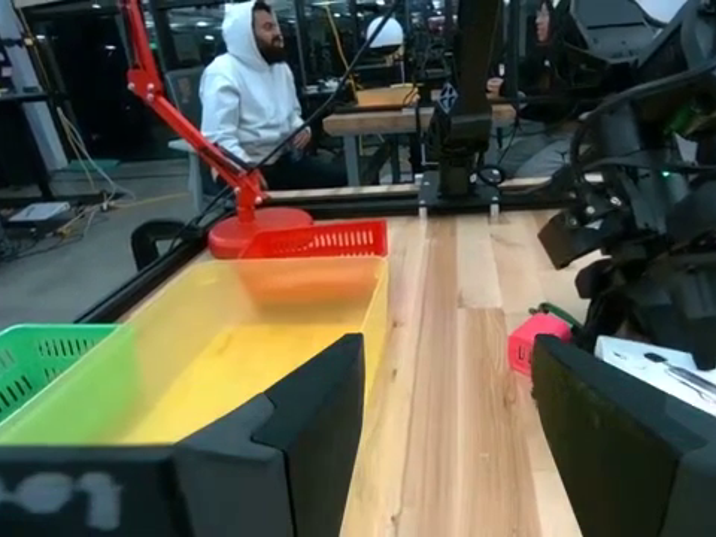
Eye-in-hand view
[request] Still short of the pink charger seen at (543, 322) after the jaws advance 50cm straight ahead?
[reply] No.
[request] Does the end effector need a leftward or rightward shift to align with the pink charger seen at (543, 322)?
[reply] right
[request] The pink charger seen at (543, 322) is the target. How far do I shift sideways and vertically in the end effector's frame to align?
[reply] Right: 9.5cm and down: 11.0cm.
